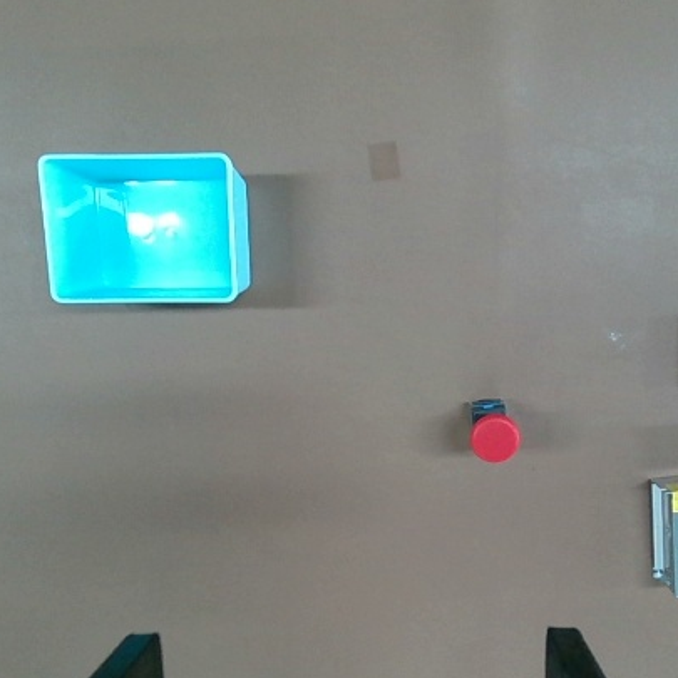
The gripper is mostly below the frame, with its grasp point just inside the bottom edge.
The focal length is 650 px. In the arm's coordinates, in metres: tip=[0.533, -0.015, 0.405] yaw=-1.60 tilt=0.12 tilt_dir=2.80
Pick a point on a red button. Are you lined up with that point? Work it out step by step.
Red button: at (493, 437)
Going straight down, the gripper lands at: (404, 377)
Offset right in the image ~ 0.070 m
Offset up in the image ~ -0.036 m
Image right, in the arm's axes = (cos(yaw), sin(yaw)) = (cos(-1.60), sin(-1.60)) = (-0.029, -1.000)
Image up, in the arm's axes = (-sin(yaw), cos(yaw)) = (1.000, -0.029)
Move = offset right * image right + offset up * image up = 0.070 * (-0.029, -1.000) + (-0.036) * (1.000, -0.029) = (-0.038, -0.069) m
Target = tip + move = (0.533, -0.015) + (-0.038, -0.069) = (0.495, -0.084) m
Distance to move = sqrt((-0.038)**2 + (-0.069)**2) = 0.079 m
Lined up (within 0.02 m)? 0.079 >= 0.02, so no
